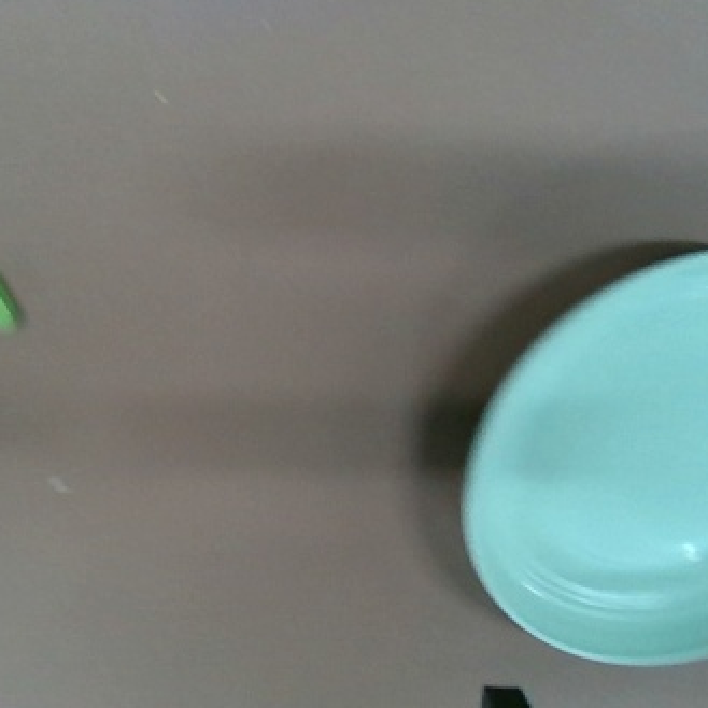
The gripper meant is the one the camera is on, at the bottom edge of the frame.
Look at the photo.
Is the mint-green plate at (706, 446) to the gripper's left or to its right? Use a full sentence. Aligning the TCP with the mint-green plate at (706, 446) requires a shift to the right.
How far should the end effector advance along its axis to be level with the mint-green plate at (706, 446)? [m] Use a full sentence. In the gripper's forward direction, the gap from the tips to the mint-green plate at (706, 446) measures 0.20 metres.
